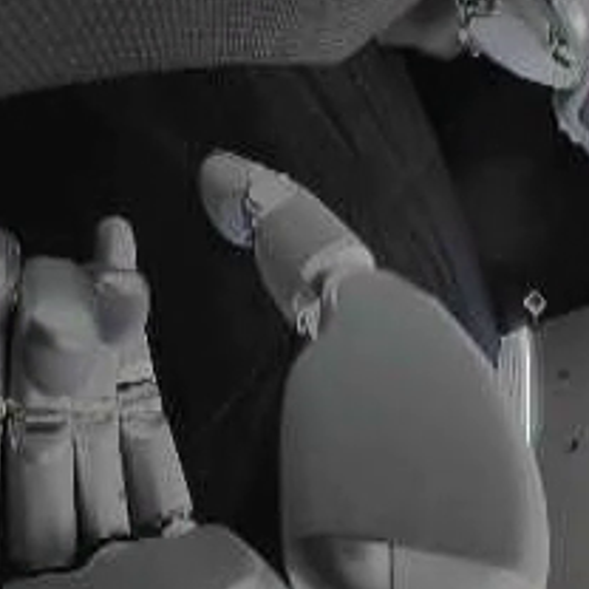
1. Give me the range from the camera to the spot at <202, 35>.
33 centimetres
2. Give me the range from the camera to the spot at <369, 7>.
53 centimetres
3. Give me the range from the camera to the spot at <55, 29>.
19 centimetres
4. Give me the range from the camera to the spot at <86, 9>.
20 centimetres
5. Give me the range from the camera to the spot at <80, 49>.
23 centimetres
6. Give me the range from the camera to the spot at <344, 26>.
56 centimetres
